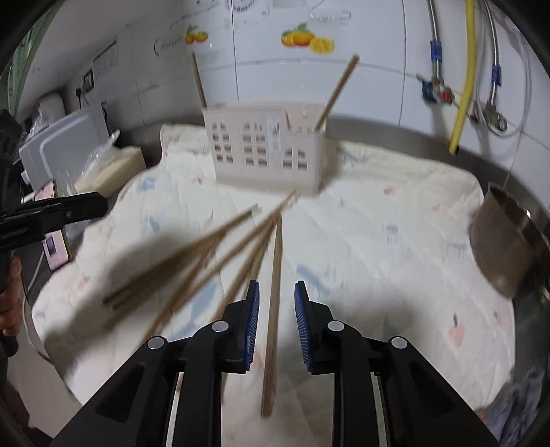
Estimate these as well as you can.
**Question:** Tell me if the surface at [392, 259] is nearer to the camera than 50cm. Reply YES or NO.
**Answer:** YES.

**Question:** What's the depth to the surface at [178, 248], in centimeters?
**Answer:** Approximately 25.8cm.

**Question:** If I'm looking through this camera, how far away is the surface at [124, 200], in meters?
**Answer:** Approximately 0.359m.

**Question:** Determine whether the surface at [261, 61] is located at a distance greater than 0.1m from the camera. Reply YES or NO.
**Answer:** YES.

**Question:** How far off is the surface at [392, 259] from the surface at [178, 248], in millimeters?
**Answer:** Approximately 270mm.

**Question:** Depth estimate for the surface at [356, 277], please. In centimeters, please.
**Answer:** Approximately 21.2cm.

